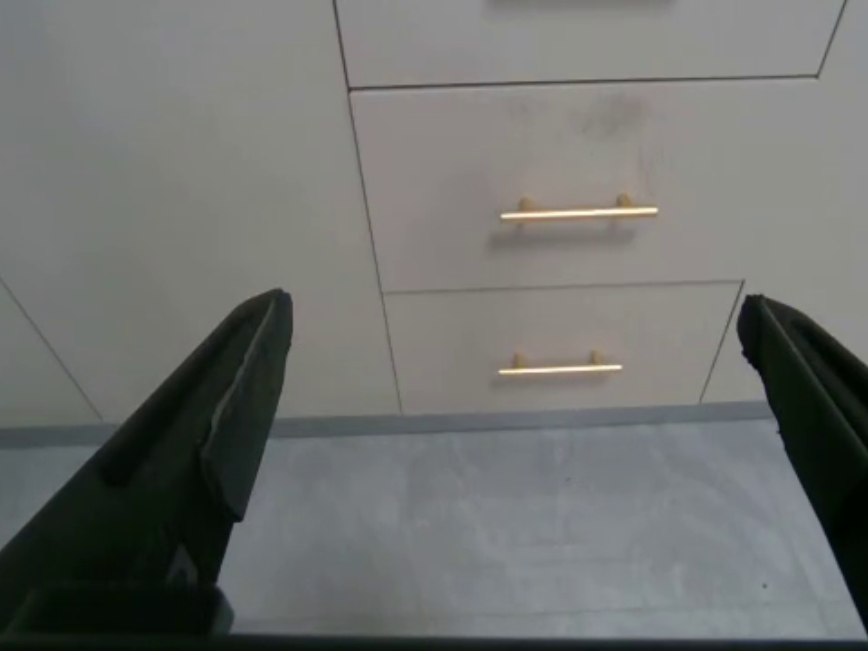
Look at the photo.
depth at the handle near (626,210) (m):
0.607
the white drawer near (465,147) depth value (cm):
55.7
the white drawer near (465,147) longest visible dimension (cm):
45.0
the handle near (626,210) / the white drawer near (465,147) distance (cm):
17.9
